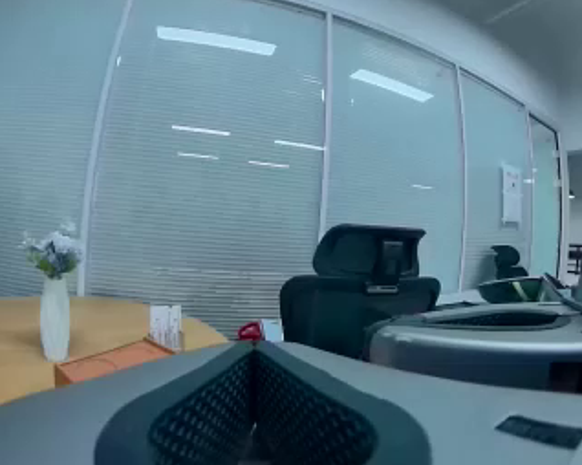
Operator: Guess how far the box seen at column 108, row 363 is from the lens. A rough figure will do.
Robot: 49 cm
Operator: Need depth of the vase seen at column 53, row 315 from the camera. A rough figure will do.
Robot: 51 cm
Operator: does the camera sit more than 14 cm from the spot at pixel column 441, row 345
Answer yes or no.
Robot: no
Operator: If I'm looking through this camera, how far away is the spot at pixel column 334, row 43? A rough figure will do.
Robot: 141 cm
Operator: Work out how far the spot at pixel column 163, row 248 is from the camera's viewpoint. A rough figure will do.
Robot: 116 cm
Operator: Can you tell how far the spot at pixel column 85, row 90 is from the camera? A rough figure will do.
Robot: 97 cm
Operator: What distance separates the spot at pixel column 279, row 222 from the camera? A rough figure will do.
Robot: 134 cm
